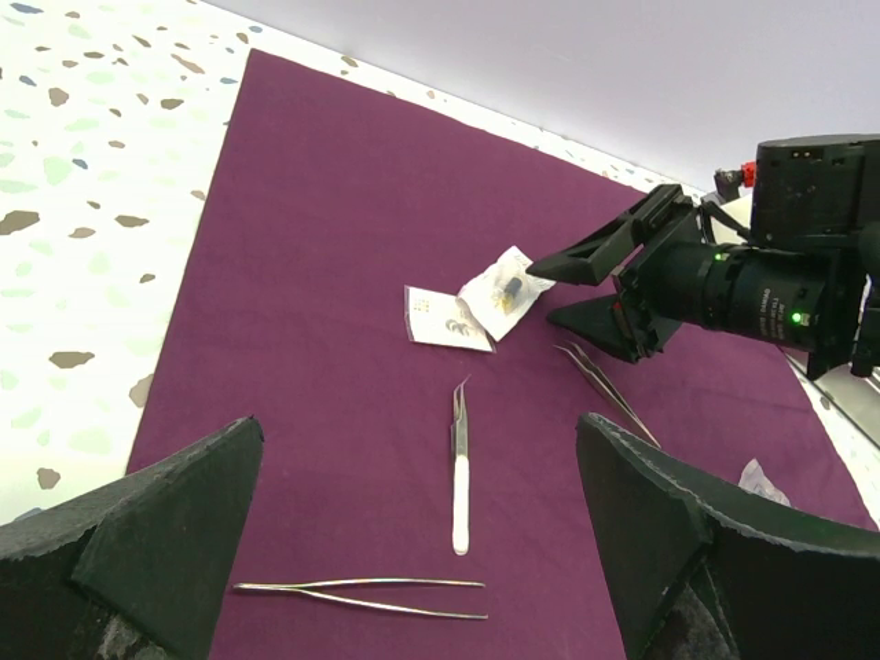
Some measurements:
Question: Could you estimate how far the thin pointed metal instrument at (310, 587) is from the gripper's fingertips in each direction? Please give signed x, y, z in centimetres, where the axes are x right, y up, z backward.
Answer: (-6.1, -10.2, -11.7)

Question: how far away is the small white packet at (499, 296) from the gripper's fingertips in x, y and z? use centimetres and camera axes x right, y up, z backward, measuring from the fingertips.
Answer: (5.0, 5.6, -29.3)

